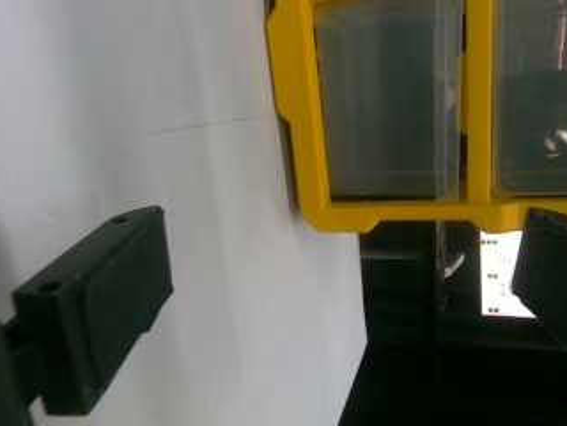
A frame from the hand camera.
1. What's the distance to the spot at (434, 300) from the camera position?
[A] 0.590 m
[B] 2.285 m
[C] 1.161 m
C
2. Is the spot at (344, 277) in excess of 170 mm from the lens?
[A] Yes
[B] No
A
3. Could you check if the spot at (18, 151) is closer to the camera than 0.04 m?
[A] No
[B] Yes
A
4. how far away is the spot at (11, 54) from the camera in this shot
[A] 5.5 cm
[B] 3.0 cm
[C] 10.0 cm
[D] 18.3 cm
C
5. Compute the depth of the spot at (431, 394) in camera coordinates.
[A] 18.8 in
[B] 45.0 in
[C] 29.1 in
B
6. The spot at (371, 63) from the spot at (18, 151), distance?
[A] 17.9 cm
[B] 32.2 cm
A
